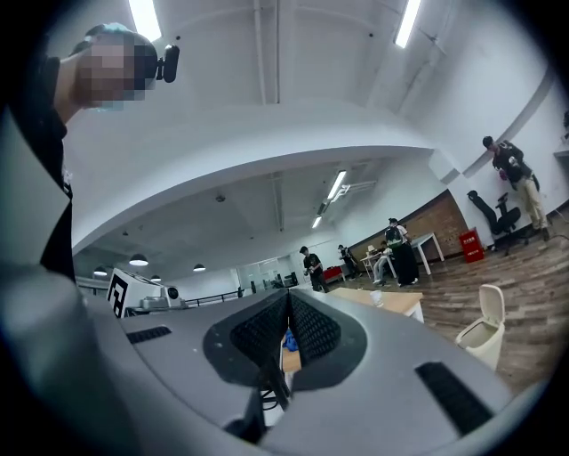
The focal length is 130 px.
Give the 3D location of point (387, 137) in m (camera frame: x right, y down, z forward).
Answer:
(1.437, -1.243, 1.469)

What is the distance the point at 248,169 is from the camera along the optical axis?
1.250 m

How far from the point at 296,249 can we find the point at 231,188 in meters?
4.222

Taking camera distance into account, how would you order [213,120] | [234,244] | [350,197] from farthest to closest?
[234,244] > [350,197] > [213,120]

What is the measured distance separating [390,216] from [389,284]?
6.583 feet

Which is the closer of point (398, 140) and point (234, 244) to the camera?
point (398, 140)

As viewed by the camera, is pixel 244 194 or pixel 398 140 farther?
pixel 244 194

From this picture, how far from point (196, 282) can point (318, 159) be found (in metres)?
7.011

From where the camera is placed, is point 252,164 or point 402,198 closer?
point 252,164

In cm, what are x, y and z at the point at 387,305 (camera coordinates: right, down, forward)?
(62.7, 51.1, 65.2)

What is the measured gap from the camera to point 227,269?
5.737 m

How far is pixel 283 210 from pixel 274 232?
69.58 inches

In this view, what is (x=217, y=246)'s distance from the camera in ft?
19.817

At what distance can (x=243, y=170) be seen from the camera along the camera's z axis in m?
1.242

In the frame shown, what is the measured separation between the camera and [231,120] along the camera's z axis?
146.9 cm

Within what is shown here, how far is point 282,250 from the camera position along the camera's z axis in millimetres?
6292

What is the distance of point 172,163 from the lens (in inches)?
48.62

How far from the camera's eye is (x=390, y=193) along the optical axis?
3.289 m

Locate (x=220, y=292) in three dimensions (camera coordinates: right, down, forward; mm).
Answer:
(-3064, 3120, 5320)

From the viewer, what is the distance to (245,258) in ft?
19.702

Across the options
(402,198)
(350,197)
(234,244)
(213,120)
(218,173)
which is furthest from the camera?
(234,244)

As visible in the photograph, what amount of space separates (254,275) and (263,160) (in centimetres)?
565.2

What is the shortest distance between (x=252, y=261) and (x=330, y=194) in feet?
14.577
